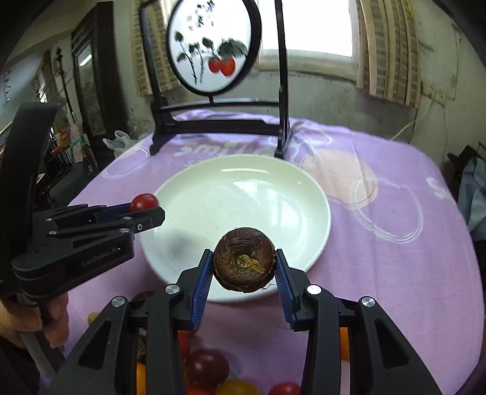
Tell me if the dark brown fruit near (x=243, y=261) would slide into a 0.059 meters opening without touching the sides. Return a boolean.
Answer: True
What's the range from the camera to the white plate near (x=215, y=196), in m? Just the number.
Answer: 0.29
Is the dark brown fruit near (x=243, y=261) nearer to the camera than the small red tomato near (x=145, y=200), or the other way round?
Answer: dark brown fruit
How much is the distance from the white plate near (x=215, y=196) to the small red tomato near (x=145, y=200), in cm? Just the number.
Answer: 14
